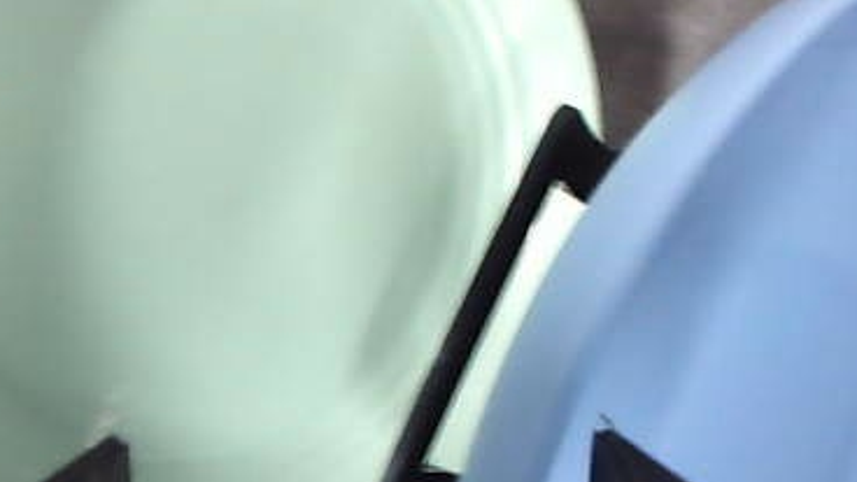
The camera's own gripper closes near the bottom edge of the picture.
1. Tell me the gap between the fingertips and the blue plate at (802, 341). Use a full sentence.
The Euclidean distance from the gripper fingertips to the blue plate at (802, 341) is 0.096 metres.
